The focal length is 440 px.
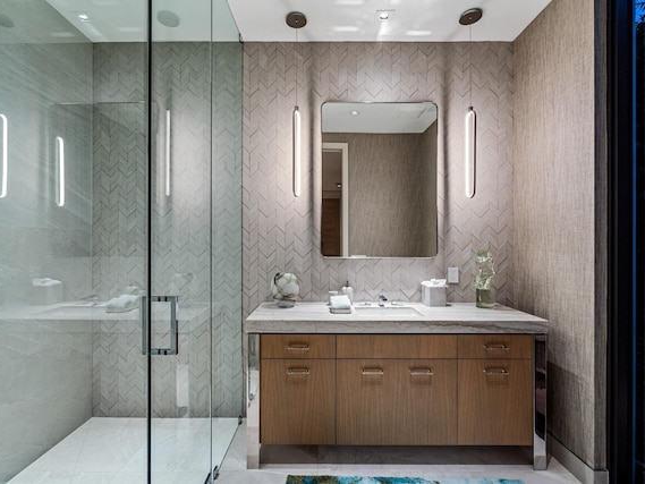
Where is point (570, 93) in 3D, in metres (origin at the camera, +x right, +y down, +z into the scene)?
(1.31, -0.79, 2.32)

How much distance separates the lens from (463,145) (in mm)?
2963

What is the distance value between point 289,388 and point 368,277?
965 mm

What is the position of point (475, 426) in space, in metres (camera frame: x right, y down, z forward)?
(0.82, 0.99, 2.35)

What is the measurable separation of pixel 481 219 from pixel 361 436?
63.1 inches

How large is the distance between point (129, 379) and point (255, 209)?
180 cm

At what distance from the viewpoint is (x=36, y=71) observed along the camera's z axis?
899 mm

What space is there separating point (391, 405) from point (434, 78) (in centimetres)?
210

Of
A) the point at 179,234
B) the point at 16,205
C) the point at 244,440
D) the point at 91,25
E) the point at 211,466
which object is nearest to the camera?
the point at 16,205

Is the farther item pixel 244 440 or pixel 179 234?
pixel 244 440

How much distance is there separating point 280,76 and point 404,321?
5.89ft

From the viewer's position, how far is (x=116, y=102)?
118 cm

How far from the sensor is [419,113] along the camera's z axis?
295 cm

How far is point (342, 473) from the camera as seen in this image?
232cm

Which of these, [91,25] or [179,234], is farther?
[179,234]

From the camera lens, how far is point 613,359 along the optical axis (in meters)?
2.09

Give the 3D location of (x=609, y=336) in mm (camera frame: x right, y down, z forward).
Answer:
(1383, 453, 2116)

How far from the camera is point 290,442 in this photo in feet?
7.71

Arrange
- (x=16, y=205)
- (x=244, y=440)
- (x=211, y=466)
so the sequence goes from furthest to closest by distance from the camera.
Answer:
(x=244, y=440) → (x=211, y=466) → (x=16, y=205)

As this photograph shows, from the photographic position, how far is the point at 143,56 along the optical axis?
4.37 feet

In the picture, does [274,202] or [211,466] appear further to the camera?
[274,202]

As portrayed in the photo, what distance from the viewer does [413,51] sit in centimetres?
295

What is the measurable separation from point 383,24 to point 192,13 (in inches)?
54.1
